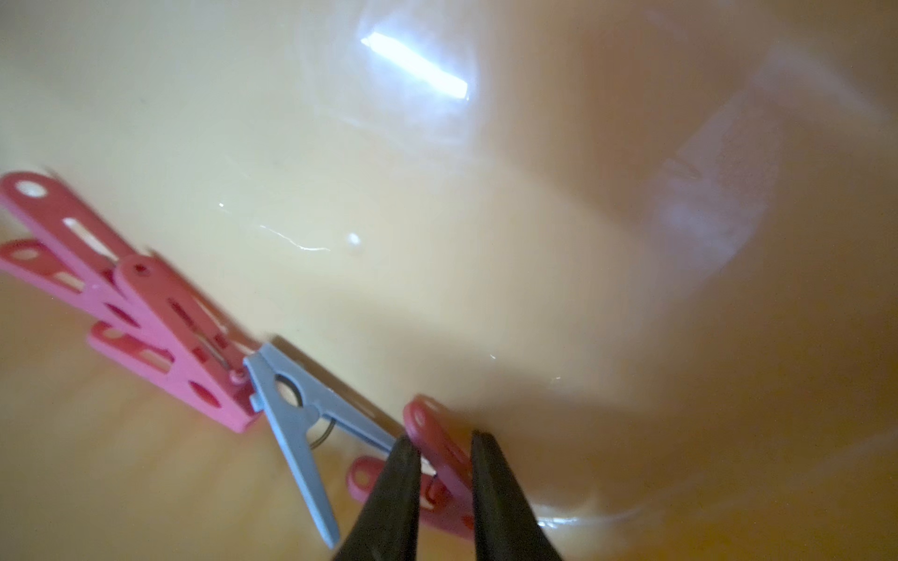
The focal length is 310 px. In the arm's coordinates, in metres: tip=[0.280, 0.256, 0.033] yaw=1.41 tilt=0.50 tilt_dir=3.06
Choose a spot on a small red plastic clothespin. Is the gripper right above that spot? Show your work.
Small red plastic clothespin: pixel (428, 412)
Where the gripper would land: (447, 453)
Gap right in the image ≈ -0.006 m
Gap up in the image ≈ 0.012 m
Image right, in the arm's axes = (cos(yaw), sin(yaw)) = (cos(1.41), sin(1.41)) = (0.160, 0.987)
Image up, in the arm's axes = (-sin(yaw), cos(yaw)) = (-0.987, 0.160)
Move = gap right × image right + gap up × image up = -0.006 × (0.160, 0.987) + 0.012 × (-0.987, 0.160) = (-0.013, -0.004) m
Goal = tip + move = (0.280, 0.256) + (-0.013, -0.004) = (0.267, 0.252) m
Length of the move = √((-0.013)² + (-0.004)²) = 0.014 m
Lined up (within 0.02 m)? 0.014 < 0.02, so yes
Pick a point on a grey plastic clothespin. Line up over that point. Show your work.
Grey plastic clothespin: pixel (291, 412)
Where the gripper would land: (447, 453)
Gap right in the image ≈ -0.048 m
Gap up in the image ≈ 0.011 m
Image right, in the arm's axes = (cos(yaw), sin(yaw)) = (cos(1.41), sin(1.41)) = (0.160, 0.987)
Image up, in the arm's axes = (-sin(yaw), cos(yaw)) = (-0.987, 0.160)
Move = gap right × image right + gap up × image up = -0.048 × (0.160, 0.987) + 0.011 × (-0.987, 0.160) = (-0.019, -0.046) m
Goal = tip + move = (0.280, 0.256) + (-0.019, -0.046) = (0.261, 0.210) m
Length of the move = √((-0.019)² + (-0.046)²) = 0.050 m
Lined up before the move (within 0.02 m)? 0.050 ≥ 0.02, so no
